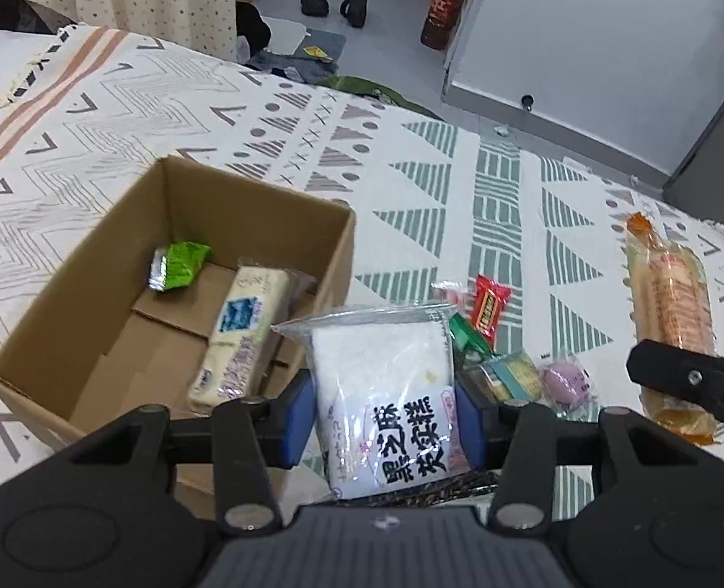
distance from camera to the spot at pixel <310, 18>?
Answer:
1695 millimeters
Estimate how far from the lens the spot at pixel <560, 129> is.
Answer:
1423 millimeters
what is the distance from camera to the spot at pixel <173, 44> minus the distance to the spot at pixel <398, 233>
Answer:
141 millimeters
Can you tell if the spot at pixel <372, 28> is closer to the camera than the spot at pixel <388, 396>? Return a boolean.
Answer:
false
Tell me the distance from the camera to the spot at pixel <225, 364>.
Answer:
281 millimeters
how far is it the spot at pixel <372, 28> to the spot at pixel <173, 44>
Answer:
1422 millimeters
